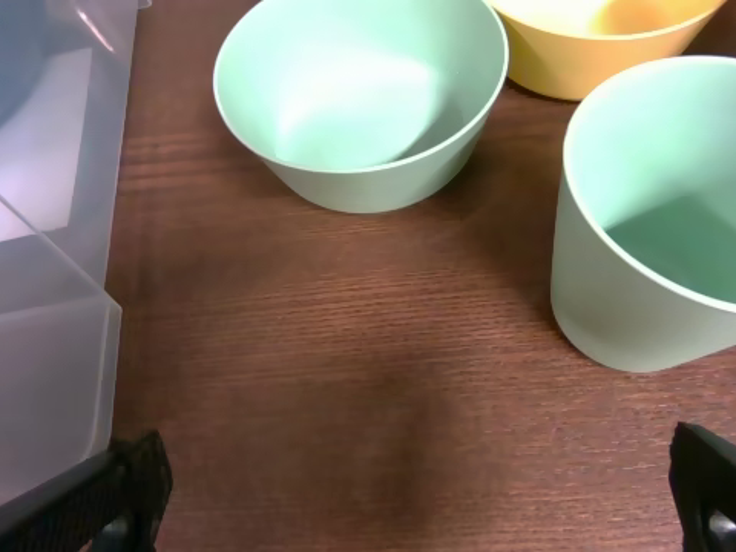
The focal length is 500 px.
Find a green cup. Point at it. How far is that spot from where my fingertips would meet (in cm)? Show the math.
Where the fingertips would meet: at (405, 457), depth ≈ 9.5 cm
Green cup: at (729, 235), depth ≈ 16.6 cm
Ahead = object depth - fingertip depth = 16.6 - 9.5 = 7.1 cm
Right of the fingertips ≈ 10.9 cm
Down from the fingertips ≈ -4.8 cm
Total distance = sqrt(ahead^2 + right^2 + down^2) = sqrt(7.1^2 + 10.9^2 + (-4.8)^2) = 13.9 cm
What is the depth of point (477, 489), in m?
0.168
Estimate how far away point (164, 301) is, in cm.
21.1
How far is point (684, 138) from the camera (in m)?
0.154
